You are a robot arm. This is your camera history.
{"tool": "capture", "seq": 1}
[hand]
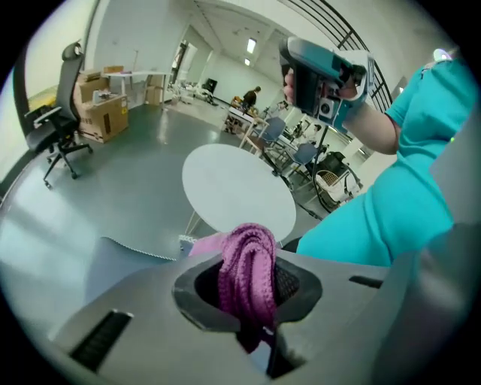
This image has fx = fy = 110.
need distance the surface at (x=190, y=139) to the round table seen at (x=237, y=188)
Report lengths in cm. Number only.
171.8
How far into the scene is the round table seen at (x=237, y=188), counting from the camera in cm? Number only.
39.7
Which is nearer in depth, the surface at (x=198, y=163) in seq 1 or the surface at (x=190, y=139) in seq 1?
surface at (x=198, y=163) in seq 1
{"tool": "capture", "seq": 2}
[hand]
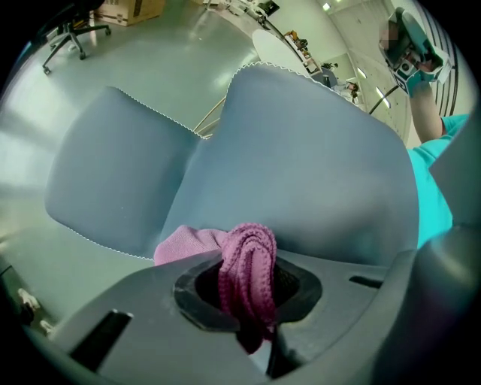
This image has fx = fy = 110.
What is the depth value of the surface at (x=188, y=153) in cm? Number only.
28.7
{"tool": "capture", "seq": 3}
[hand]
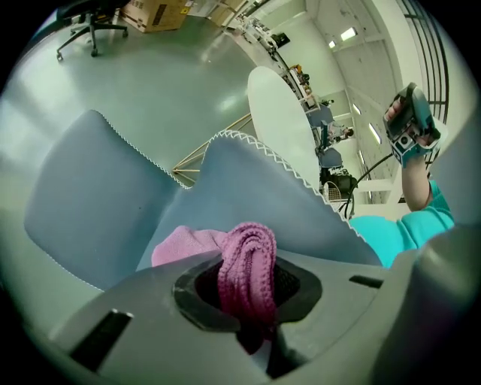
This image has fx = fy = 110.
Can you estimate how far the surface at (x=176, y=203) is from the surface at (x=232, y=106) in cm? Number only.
125.3
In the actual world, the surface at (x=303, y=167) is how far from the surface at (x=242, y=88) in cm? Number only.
154.5
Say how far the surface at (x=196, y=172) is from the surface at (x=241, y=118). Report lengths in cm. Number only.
53.4
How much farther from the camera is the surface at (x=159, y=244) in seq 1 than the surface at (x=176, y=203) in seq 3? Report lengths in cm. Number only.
42.2
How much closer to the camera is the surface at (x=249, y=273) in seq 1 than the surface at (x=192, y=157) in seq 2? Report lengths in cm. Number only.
21.7
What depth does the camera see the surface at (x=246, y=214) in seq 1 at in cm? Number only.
34.7
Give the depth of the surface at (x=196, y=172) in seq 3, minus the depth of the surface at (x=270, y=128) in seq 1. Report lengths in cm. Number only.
-119.8
